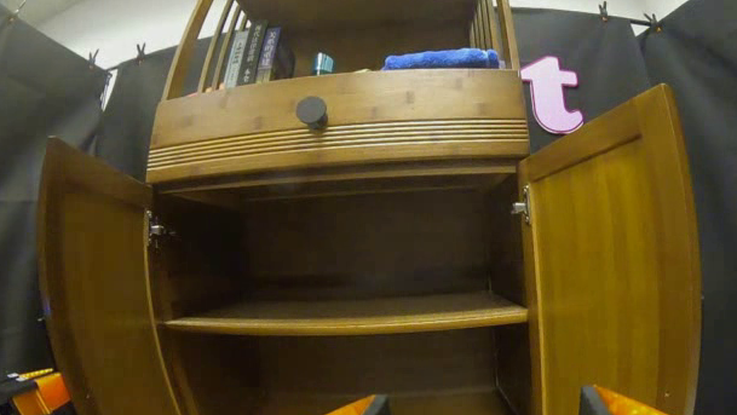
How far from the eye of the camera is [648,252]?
23.6 cm

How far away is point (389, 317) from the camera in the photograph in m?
0.525

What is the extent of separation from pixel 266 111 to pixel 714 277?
1176 millimetres

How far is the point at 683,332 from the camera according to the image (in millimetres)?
189

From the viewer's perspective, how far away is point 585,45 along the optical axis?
3.341 ft

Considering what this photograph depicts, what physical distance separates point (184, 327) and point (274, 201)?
41.4cm

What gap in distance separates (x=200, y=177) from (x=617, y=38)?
1323 mm

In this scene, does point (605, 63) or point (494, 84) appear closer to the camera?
point (494, 84)

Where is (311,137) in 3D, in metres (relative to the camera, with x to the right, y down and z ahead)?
(-0.077, -0.102, 0.496)

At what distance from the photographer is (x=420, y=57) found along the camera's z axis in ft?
1.771

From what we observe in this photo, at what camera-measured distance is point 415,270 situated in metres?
0.809

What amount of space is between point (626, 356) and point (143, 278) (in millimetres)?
600

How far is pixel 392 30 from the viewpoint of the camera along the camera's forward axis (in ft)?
2.810

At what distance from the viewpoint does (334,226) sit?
84.6 centimetres

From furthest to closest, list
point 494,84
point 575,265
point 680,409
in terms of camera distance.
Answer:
point 494,84
point 575,265
point 680,409

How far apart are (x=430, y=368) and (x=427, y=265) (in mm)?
264

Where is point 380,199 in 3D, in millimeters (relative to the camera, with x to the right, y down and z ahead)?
(26, -21, 841)

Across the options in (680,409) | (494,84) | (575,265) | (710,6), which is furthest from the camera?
(710,6)

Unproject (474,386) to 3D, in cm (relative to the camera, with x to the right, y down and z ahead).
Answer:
(21.9, 45.8, 76.1)

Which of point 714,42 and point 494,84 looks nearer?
point 494,84

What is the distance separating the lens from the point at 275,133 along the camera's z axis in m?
0.500

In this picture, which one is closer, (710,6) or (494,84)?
(494,84)

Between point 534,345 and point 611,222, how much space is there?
0.251 metres
